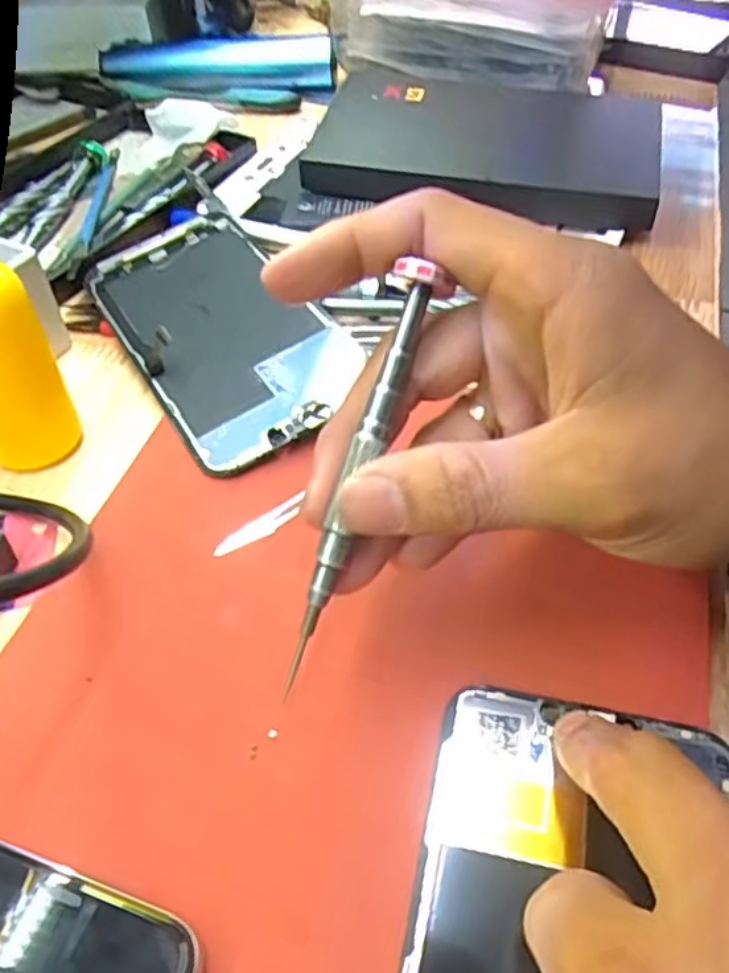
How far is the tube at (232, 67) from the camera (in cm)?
46.5
